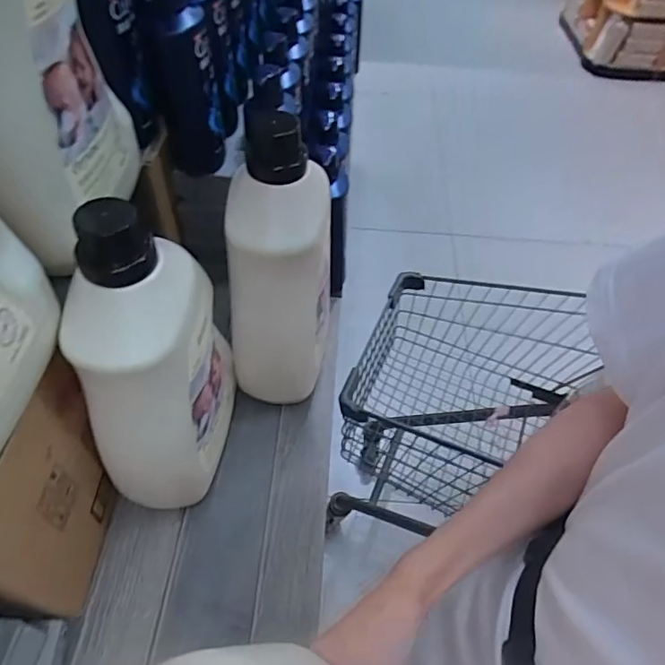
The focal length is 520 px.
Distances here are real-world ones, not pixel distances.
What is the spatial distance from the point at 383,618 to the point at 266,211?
0.378m

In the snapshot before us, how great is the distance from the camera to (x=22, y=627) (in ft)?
1.503

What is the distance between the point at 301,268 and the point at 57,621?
425 mm

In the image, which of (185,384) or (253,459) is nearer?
(185,384)

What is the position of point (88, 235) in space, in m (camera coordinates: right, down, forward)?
(-0.181, -0.072, 0.383)

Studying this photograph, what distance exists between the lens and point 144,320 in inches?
16.55

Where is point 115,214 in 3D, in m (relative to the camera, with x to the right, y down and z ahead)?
(-0.165, -0.090, 0.392)

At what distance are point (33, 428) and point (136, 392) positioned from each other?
0.313 ft

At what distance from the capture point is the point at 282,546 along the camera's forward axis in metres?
0.632

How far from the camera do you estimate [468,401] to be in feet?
3.979

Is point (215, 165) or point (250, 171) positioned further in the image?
point (215, 165)

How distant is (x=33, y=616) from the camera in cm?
48.0

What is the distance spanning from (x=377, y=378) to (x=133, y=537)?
0.688m

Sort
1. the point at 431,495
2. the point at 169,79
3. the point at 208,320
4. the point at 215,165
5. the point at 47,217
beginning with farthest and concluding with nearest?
the point at 431,495 > the point at 215,165 > the point at 169,79 > the point at 208,320 > the point at 47,217

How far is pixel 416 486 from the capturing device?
1046 millimetres

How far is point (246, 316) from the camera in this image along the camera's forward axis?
0.622 m

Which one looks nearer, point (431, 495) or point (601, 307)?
point (601, 307)

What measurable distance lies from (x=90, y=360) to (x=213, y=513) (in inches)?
11.55

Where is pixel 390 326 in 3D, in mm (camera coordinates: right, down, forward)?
(130, -13, 1161)

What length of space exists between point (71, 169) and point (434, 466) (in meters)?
0.854

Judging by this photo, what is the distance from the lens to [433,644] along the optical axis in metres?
0.477

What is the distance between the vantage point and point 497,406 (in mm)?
1223

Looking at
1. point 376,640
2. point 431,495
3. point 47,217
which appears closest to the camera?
point 376,640
